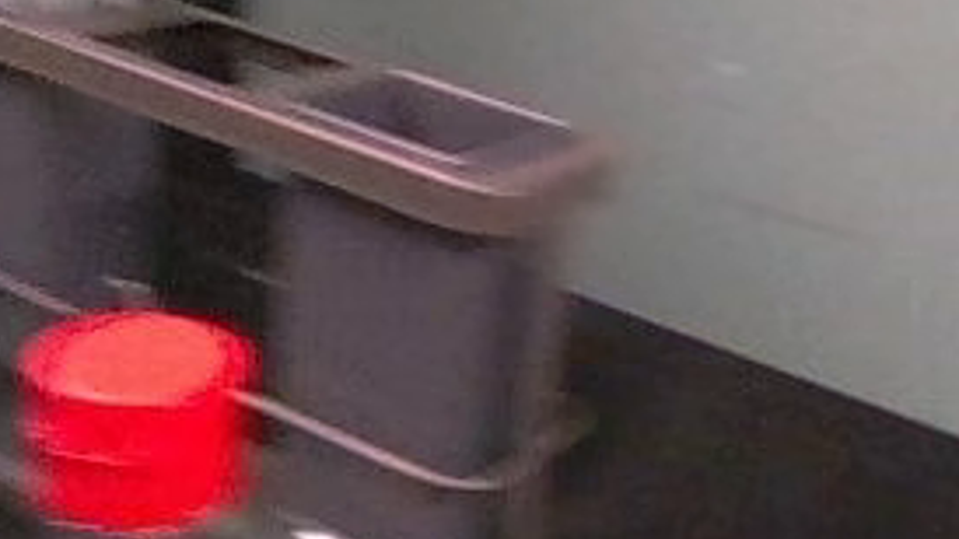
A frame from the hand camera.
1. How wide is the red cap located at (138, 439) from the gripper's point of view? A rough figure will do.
3 cm
